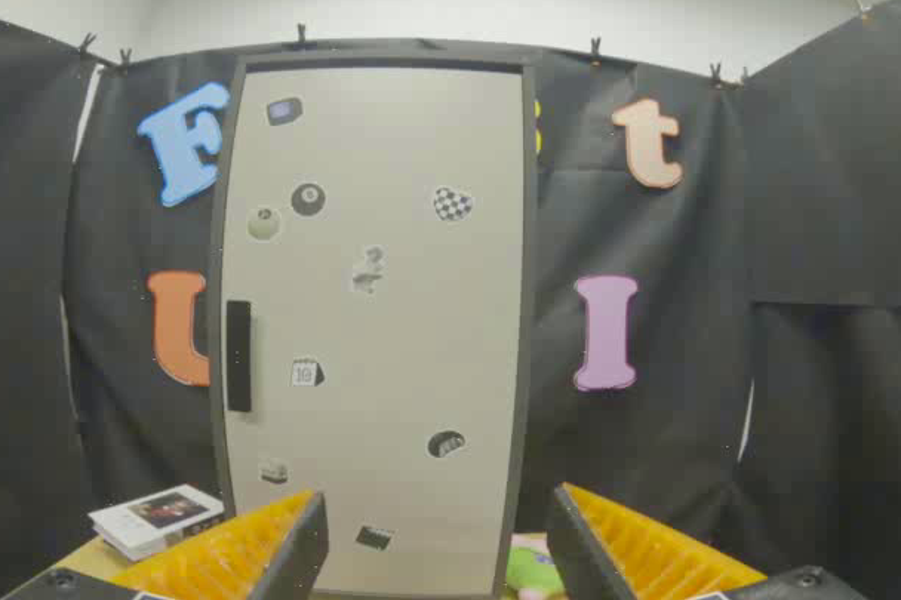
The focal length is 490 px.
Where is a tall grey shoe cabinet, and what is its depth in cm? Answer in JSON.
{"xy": [375, 317], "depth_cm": 58.5}
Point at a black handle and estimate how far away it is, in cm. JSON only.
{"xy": [237, 357], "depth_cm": 57.5}
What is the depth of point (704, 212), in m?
1.168
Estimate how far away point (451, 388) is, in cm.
59.2
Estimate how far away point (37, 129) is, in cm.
90.4
